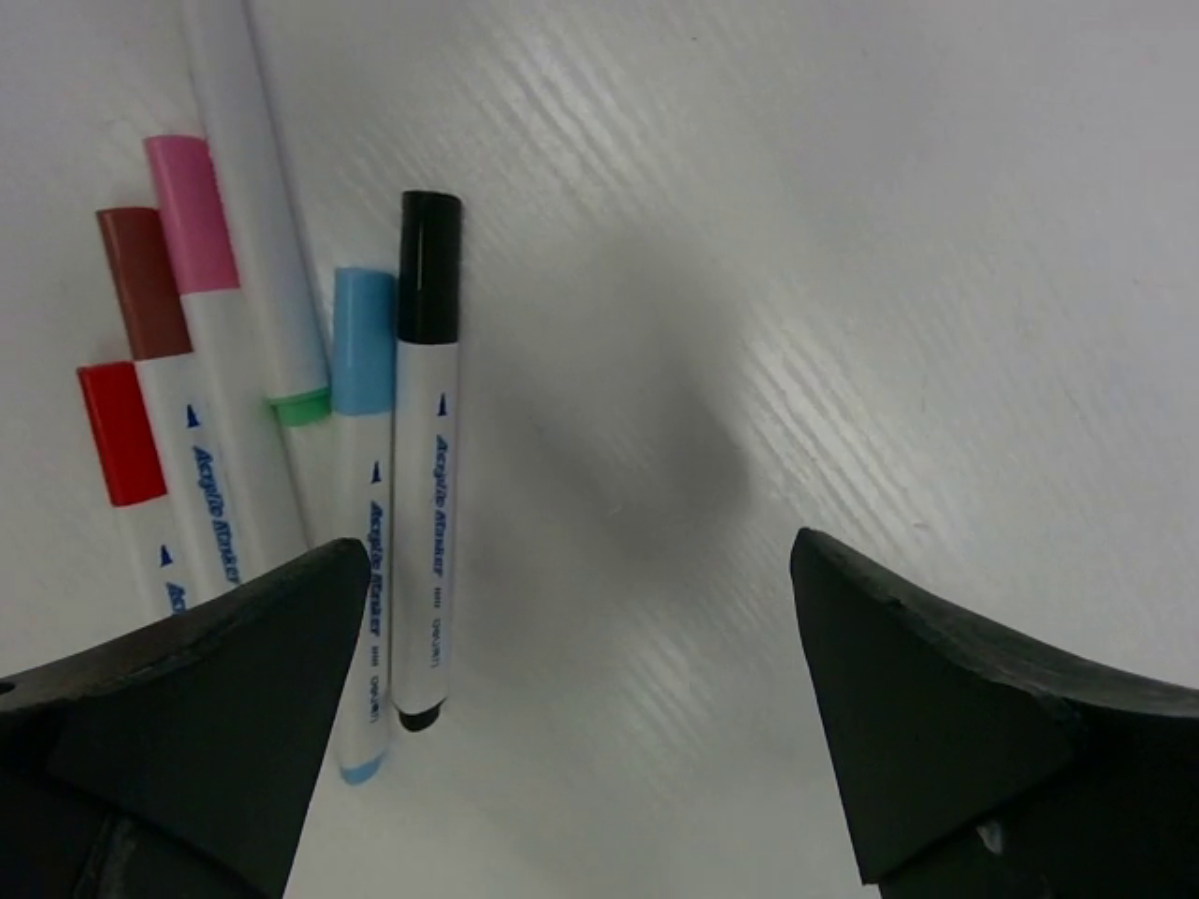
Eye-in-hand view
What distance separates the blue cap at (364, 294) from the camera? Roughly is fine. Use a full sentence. The blue cap at (364, 294) has a depth from the camera of 6 in.
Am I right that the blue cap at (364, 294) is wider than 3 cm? No.
